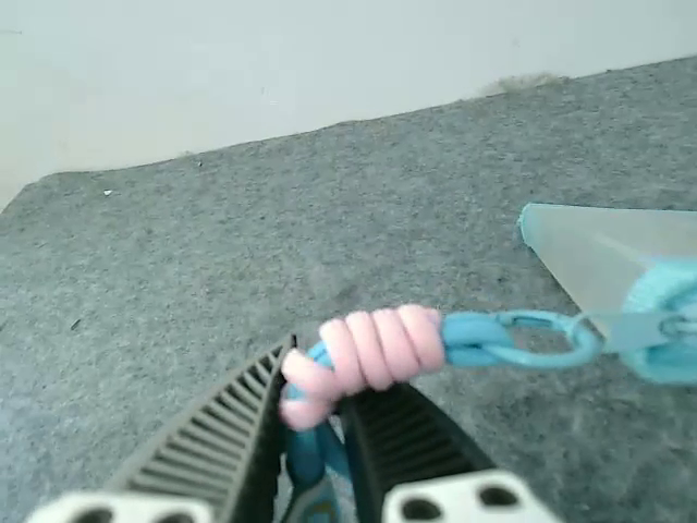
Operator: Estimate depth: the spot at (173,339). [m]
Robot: 0.313 m
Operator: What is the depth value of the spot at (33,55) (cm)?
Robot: 43.1 cm
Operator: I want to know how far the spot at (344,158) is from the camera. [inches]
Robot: 16.3 in
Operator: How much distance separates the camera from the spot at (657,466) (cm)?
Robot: 19.8 cm
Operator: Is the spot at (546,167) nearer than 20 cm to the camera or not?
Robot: no
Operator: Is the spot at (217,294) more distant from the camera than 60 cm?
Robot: no
